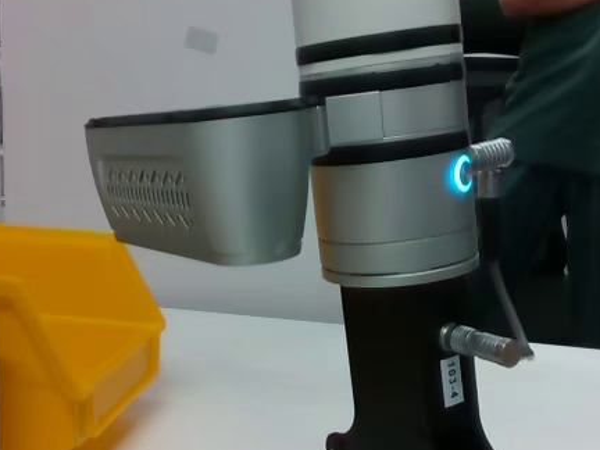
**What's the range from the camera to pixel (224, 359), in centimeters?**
68.4 centimeters

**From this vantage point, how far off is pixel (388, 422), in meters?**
0.302 meters

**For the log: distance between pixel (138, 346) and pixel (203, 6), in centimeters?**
38.9 centimeters

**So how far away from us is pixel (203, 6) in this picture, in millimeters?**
797 millimeters

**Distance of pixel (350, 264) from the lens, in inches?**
11.0 inches

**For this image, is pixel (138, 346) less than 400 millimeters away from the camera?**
no

